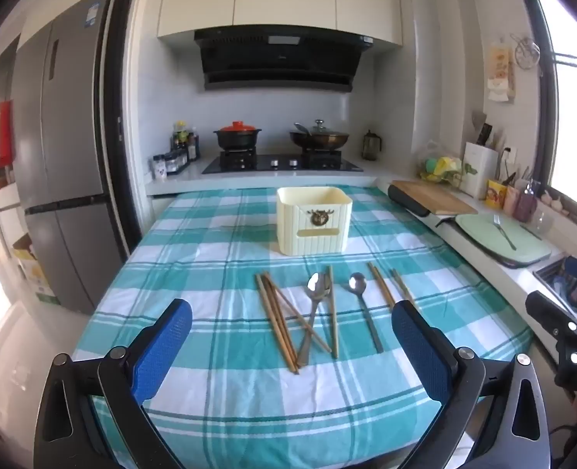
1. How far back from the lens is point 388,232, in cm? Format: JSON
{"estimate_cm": 65.0}
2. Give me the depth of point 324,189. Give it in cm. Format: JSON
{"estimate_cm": 60.4}
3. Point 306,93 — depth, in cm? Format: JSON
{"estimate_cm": 129.5}
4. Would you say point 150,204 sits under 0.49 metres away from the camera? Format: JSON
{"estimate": false}
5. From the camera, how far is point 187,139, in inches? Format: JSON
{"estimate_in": 48.4}
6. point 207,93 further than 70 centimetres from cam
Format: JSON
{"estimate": true}
